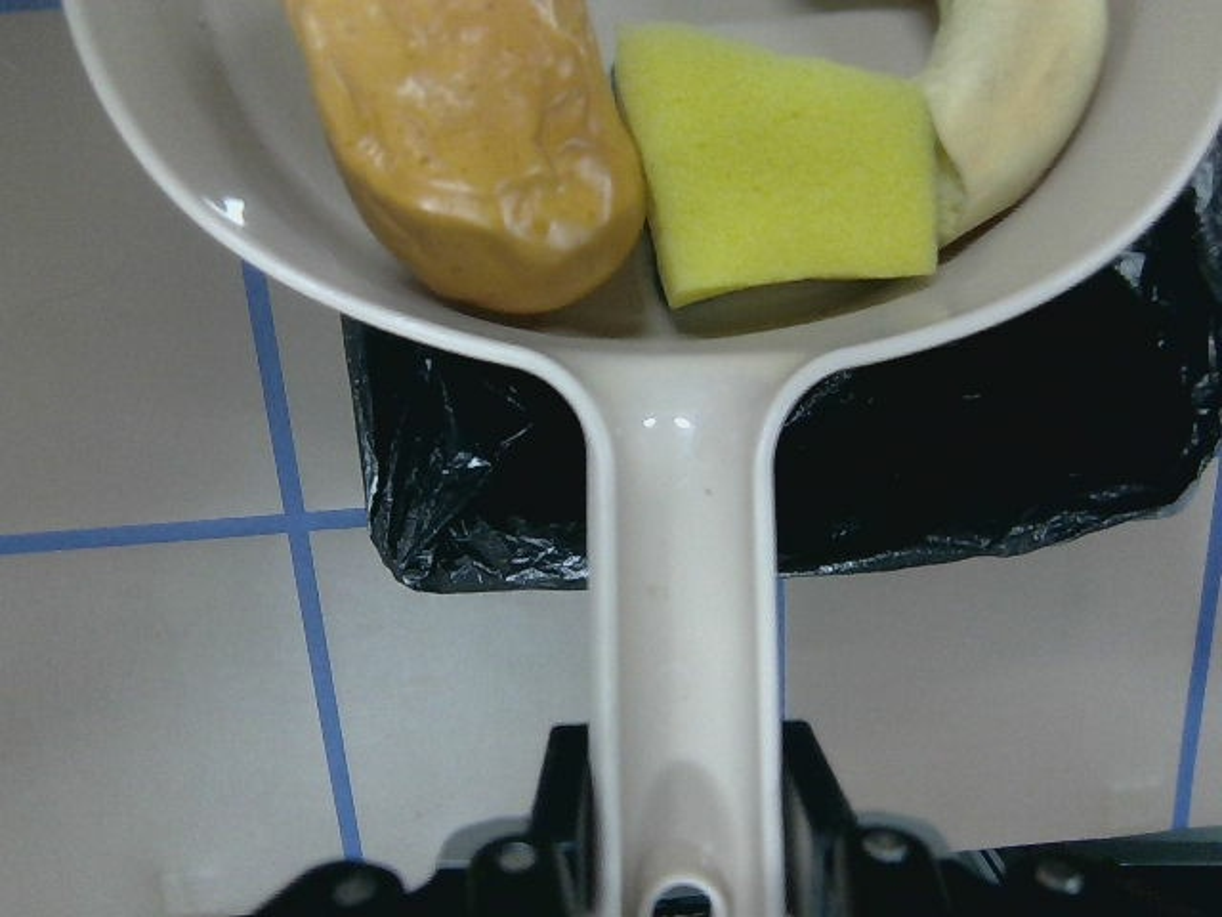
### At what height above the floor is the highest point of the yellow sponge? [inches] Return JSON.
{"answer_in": 9.5}

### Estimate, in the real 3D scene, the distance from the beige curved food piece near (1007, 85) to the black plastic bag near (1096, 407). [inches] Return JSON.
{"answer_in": 6.4}

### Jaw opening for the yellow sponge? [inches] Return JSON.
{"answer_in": 2.2}

